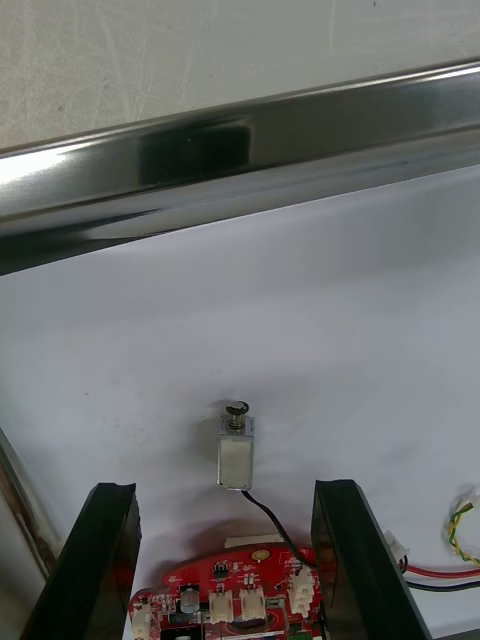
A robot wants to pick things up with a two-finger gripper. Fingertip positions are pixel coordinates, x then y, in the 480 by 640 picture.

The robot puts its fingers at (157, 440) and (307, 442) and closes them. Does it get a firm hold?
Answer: Yes

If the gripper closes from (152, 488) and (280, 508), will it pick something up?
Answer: No

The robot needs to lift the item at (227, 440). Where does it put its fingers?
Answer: [[180, 438], [285, 441]]

